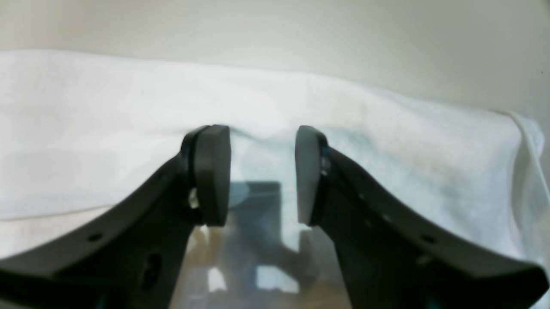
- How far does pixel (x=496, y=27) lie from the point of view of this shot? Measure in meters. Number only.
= 0.146
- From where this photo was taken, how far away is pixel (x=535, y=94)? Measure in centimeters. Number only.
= 14.9
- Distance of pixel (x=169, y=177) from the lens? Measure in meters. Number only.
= 0.077
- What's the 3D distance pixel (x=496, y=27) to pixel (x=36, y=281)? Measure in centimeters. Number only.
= 23.3
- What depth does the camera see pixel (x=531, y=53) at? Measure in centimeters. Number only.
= 14.9
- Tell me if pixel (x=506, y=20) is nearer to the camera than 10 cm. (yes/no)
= no
